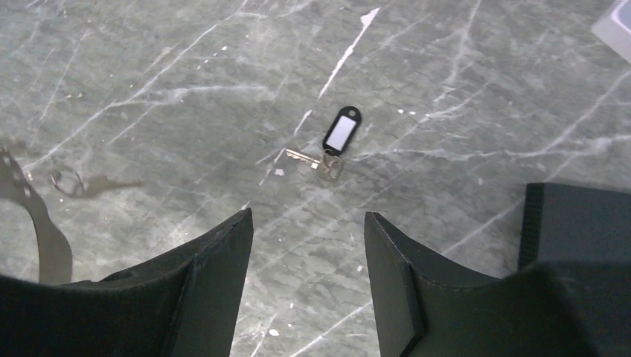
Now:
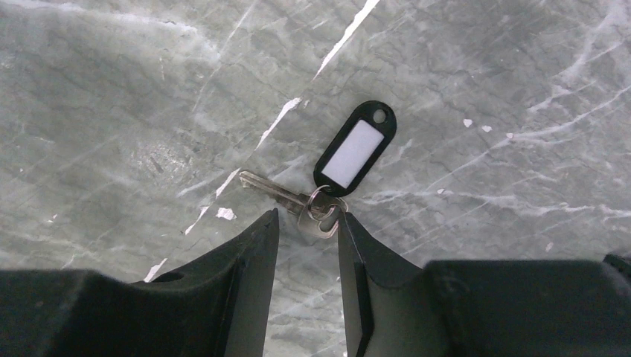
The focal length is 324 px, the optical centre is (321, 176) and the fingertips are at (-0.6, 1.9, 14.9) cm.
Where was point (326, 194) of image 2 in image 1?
[329, 154]
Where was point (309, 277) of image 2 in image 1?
[328, 208]
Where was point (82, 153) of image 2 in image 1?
[215, 147]
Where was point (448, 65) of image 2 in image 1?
[382, 85]
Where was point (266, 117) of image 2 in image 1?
[296, 121]
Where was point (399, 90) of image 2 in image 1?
[359, 100]
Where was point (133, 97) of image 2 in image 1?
[238, 118]
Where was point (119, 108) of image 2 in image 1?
[232, 124]
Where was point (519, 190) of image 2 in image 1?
[444, 145]
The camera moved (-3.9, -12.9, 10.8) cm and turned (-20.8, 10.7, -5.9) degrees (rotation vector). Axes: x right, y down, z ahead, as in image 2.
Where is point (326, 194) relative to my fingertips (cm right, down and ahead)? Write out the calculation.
Match in image 1: (329, 154)
Lens distortion: small
Without the rotation = (329, 154) rotated by (20.8, -10.7, 5.9) degrees = (274, 24)
Shift in y = 24 - 194 = -170 px
Pixels from centre = 24 - 176 = -152 px
Depth = (focal length * move down - pixels from centre * move ahead) / shift = (324 * (-12.9) - (-152) * 10.8) / (-170) = (-4179.6 - (-1641.6)) / (-170) = -2538 / (-170) = 14.9 cm
Right of the camera = (x - centre x) * depth / focal length = (326 - 321) * 14.9 / 324 = 0.2 cm
Down from the camera = (y - centre y) * depth / focal length = (194 - 176) * 14.9 / 324 = 0.8 cm
Offset = (right, down, depth) - fingertips = (0.2, 0.8, 14.9) - (-0.6, 1.9, 14.9) = (0.8, -1.1, 0.0) cm
Between the fingers? maybe
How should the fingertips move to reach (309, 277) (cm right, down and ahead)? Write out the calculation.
Match in image 1: (328, 208)
Lens distortion: small
Without the rotation = (328, 208) rotated by (20.8, -10.7, 5.9) degrees = (269, 85)
Shift in y = 85 - 277 = -192 px
Pixels from centre = 85 - 176 = -91 px
Depth = (focal length * move down - pixels from centre * move ahead) / shift = (324 * (-12.9) - (-91) * 10.8) / (-192) = (-4179.6 - (-982.8)) / (-192) = -3196.8 / (-192) = 16.7 cm
Right of the camera = (x - centre x) * depth / focal length = (309 - 321) * 16.7 / 324 = -0.6 cm
Down from the camera = (y - centre y) * depth / focal length = (277 - 176) * 16.7 / 324 = 5.2 cm
Offset = (right, down, depth) - fingertips = (-0.6, 5.2, 16.7) - (-0.6, 1.9, 14.9) = (0.0, 3.3, 1.8) cm
Between the fingers? no
